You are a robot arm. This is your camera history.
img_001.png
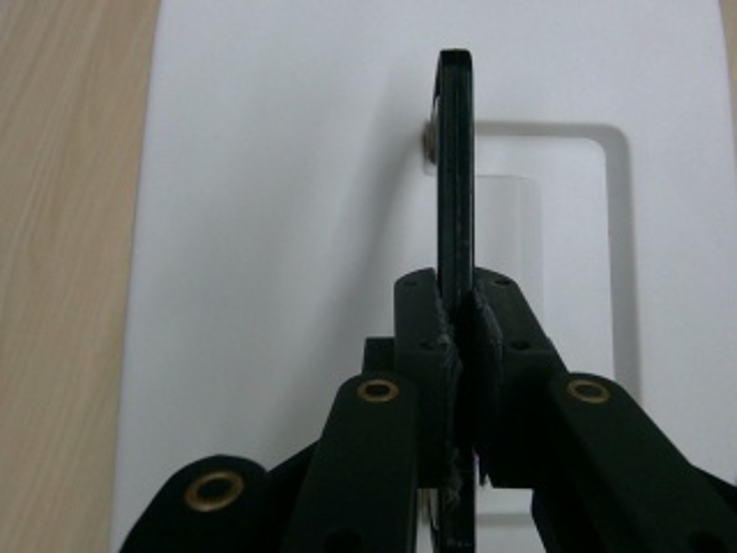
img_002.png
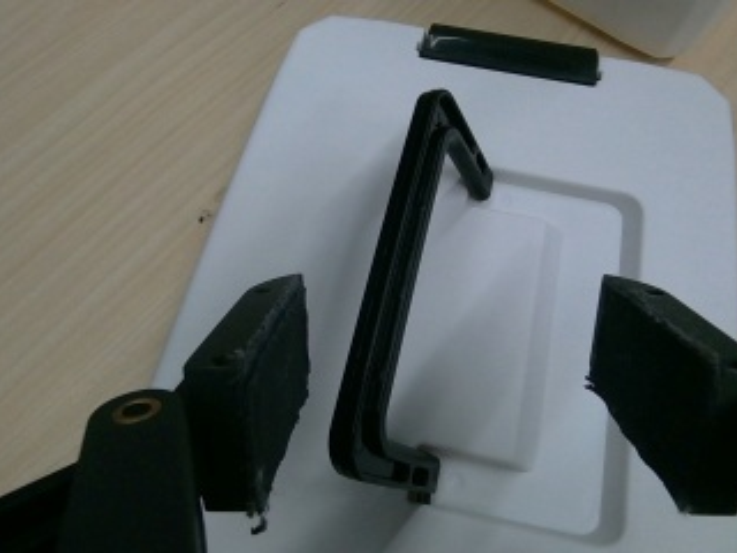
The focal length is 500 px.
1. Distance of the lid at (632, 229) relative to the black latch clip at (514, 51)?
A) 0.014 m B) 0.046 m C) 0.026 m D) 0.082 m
D
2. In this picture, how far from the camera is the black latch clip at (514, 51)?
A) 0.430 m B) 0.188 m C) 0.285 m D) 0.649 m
B
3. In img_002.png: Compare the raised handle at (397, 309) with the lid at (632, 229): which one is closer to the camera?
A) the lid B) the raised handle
B
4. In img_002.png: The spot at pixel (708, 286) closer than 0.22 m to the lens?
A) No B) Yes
B
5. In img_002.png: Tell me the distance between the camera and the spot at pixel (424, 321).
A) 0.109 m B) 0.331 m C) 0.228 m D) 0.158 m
D
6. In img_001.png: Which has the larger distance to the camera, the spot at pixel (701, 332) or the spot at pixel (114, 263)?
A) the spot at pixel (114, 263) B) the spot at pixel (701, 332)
A
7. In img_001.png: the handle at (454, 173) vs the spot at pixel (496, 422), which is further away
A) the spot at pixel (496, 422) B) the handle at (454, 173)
B
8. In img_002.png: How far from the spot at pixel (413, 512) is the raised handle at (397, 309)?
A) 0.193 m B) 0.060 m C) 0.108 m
B
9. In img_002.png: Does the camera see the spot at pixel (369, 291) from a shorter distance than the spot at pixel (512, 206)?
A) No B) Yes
B
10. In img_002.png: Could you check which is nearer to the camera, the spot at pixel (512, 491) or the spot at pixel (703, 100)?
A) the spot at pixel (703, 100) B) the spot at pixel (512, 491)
B
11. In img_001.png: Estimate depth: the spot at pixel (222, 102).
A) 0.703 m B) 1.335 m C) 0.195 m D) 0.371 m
C
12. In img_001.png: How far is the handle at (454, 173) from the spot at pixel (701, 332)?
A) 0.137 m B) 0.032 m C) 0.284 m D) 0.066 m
A
